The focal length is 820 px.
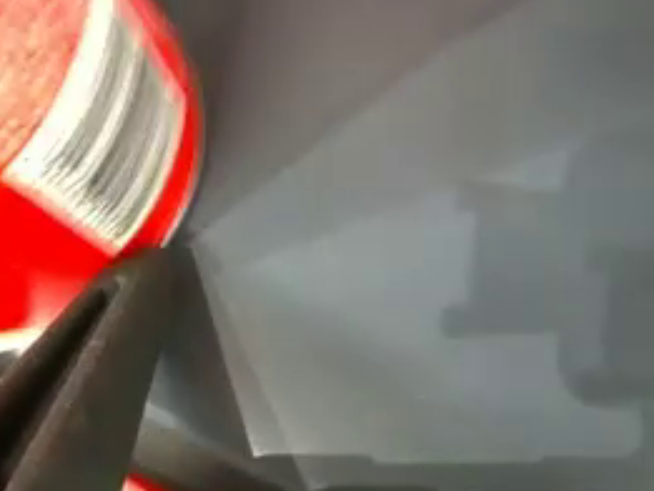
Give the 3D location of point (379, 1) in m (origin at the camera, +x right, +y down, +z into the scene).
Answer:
(0.009, -0.040, 0.141)

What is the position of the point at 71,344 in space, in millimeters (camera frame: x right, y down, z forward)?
(-32, 13, 107)

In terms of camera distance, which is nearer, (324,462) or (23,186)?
(23,186)

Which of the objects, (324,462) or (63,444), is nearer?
(63,444)

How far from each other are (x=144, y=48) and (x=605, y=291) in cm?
7.5

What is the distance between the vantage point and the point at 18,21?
88 millimetres

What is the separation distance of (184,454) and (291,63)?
64 mm

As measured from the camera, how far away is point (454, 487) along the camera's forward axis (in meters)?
0.118

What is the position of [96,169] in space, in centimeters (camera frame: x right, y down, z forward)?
(-2.8, -0.9, 10.8)

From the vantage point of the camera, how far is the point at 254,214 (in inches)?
5.16

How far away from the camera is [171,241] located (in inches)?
5.15

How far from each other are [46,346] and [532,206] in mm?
74

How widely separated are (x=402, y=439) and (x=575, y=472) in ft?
0.086

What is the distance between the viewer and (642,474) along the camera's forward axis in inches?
4.58

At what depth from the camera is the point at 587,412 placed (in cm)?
11.9

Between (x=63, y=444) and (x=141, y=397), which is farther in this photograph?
(x=141, y=397)

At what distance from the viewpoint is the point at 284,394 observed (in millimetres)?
123

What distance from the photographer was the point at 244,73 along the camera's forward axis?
138 mm

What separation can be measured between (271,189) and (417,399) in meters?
0.040

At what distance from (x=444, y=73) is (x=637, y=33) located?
3.4 centimetres

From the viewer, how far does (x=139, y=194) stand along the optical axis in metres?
0.118
